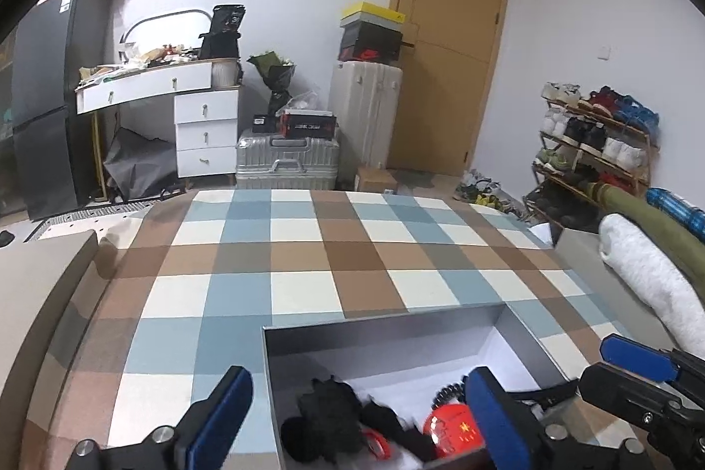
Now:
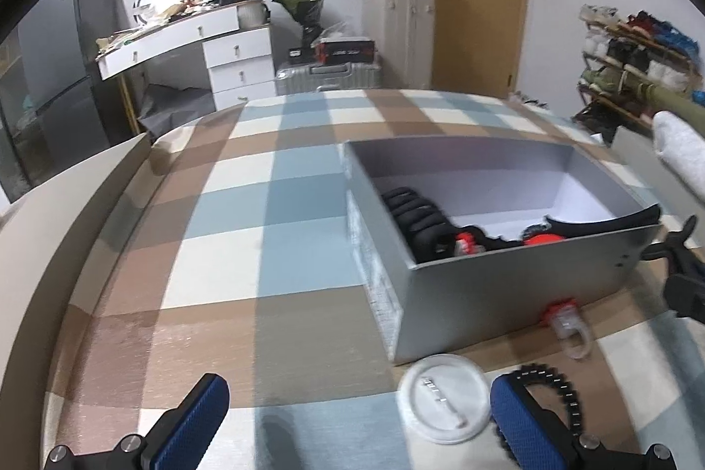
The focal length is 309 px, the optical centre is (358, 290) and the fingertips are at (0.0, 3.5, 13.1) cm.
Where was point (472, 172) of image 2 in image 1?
[393, 342]
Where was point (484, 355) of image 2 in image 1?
out of view
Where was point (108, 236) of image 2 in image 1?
[56, 351]
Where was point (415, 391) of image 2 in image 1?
out of view
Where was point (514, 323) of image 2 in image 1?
out of view
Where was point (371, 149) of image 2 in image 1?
[287, 330]
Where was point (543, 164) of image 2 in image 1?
[471, 322]
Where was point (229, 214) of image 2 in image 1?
[163, 352]
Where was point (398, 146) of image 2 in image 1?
[316, 331]
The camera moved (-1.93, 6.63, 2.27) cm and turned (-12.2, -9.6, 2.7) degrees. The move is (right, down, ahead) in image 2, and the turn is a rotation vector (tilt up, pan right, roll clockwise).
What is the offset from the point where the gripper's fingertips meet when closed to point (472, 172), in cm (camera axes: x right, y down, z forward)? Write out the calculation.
Same point in image 1: (393, 342)
Lens distortion: too large to triangulate
Depth by eye ≈ 17.8 cm
Right of the camera ≈ 7.3 cm
Down from the camera ≈ -7.6 cm
Offset = (right, down, depth) - fingertips = (7.3, -7.6, 17.8) - (0.0, 3.5, 13.1) = (7.3, -11.1, 4.7) cm
Between the fingers? no
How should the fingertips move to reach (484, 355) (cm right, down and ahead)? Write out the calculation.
Same point in image 1: out of view, so can't triangulate
Depth by eye ≈ 14.0 cm
Right of the camera ≈ 6.2 cm
Down from the camera ≈ 3.2 cm
Offset = (right, down, depth) - fingertips = (6.2, 3.2, 14.0) - (0.0, 3.5, 13.1) = (6.2, -0.3, 0.9) cm
Between the fingers? no
